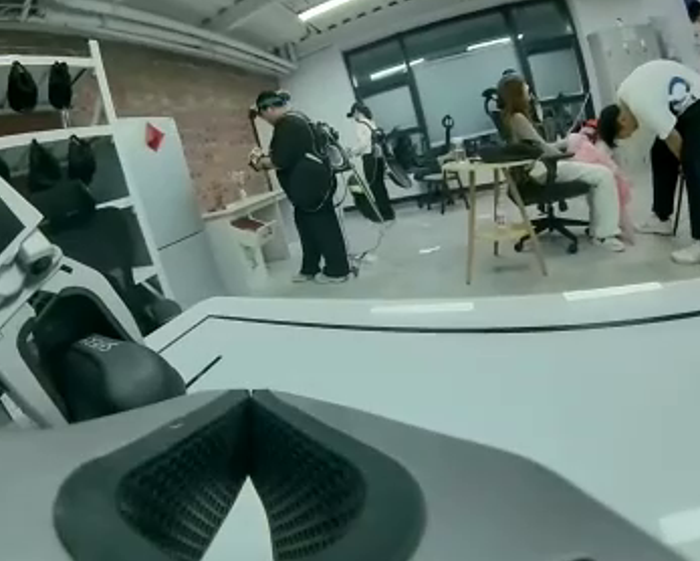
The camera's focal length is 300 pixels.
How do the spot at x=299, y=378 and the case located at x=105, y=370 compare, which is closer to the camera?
The case located at x=105, y=370.
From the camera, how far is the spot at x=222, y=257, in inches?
~94.7 inches.
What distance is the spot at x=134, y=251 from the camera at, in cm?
~142.9 centimeters.
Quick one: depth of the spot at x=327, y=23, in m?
~3.539 meters.
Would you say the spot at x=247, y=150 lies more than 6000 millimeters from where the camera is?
No.
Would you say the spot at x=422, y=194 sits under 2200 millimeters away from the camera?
No.
